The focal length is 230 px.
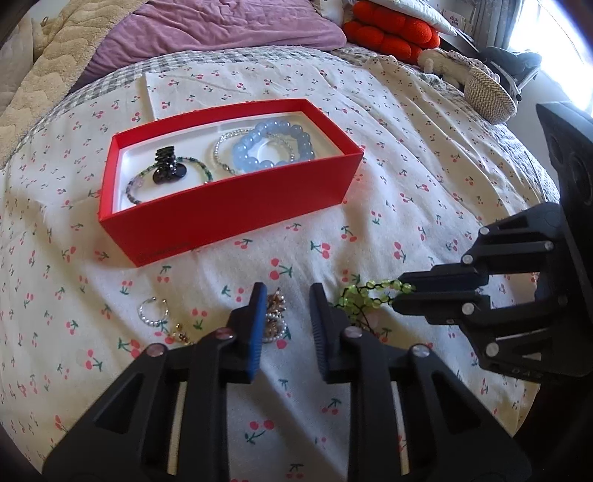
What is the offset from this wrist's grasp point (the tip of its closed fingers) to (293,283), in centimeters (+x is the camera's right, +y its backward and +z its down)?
(0.5, -1.2, -0.3)

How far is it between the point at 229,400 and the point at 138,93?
351mm

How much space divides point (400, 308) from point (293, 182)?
103 millimetres

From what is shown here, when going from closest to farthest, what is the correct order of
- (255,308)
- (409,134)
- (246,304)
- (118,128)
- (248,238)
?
(255,308) → (246,304) → (248,238) → (118,128) → (409,134)

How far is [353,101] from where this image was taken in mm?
302

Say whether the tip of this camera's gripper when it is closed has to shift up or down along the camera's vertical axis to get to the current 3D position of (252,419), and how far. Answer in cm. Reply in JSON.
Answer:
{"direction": "down", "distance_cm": 6.8}

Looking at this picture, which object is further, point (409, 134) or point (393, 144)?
point (409, 134)

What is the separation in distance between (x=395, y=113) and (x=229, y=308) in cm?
37.7

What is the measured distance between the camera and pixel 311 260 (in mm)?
153

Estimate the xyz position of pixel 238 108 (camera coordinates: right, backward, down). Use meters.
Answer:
(-0.041, -0.171, -0.107)

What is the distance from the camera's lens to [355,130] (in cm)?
25.9

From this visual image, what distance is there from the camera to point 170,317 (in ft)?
0.394

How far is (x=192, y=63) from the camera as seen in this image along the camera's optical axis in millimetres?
275

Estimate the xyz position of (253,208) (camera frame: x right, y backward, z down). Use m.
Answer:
(-0.022, -0.145, -0.016)

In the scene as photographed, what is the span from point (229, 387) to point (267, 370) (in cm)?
2.4

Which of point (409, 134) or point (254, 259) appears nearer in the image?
point (254, 259)

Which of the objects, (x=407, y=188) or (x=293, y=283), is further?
(x=407, y=188)

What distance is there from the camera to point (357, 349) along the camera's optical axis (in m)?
0.069

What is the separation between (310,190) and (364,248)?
0.192 ft

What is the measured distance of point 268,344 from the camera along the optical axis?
0.398 ft

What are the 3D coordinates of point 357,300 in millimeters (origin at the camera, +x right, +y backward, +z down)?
(45, -138, 43)

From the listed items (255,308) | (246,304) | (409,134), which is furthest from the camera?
(409,134)

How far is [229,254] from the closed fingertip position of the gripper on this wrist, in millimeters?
46

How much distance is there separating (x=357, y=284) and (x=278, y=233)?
6.6 cm

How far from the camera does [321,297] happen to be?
10.2cm

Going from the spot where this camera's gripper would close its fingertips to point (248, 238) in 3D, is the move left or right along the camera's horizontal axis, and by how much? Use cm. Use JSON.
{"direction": "left", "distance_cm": 2.7}

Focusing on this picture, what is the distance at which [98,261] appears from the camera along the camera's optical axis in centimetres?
12.3
